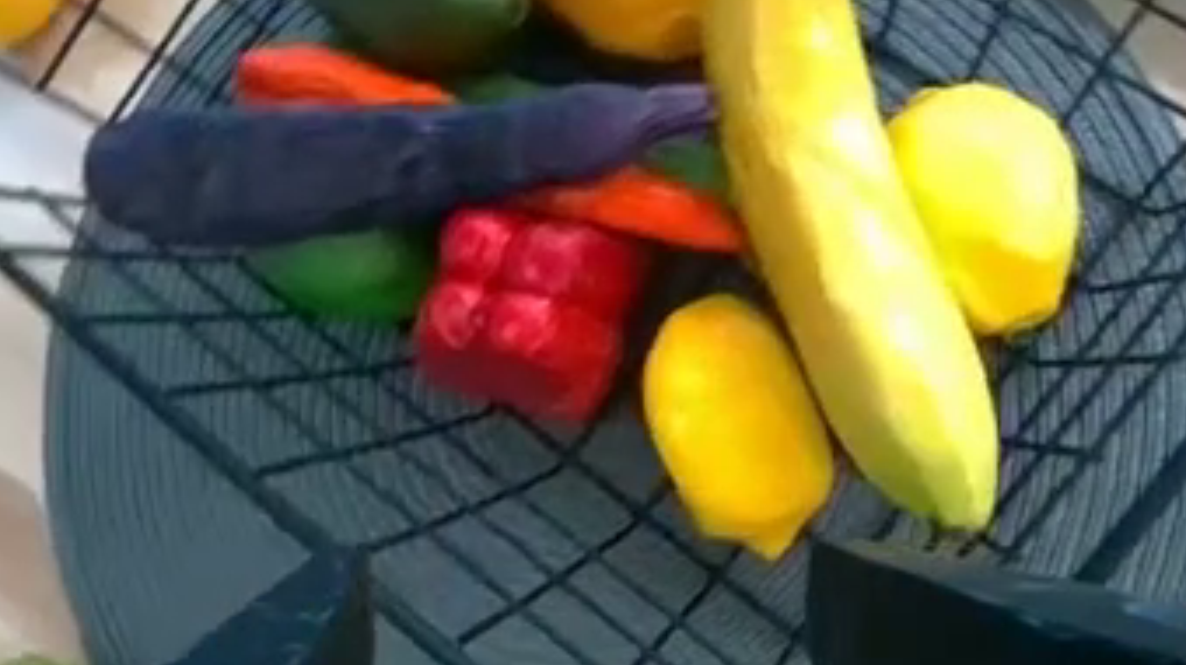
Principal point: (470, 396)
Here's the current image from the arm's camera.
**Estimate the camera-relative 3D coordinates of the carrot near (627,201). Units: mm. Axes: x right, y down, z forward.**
36, -52, 302

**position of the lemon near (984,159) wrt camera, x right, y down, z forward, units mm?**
124, -59, 285

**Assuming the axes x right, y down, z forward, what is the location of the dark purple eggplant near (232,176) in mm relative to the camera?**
-66, -55, 288

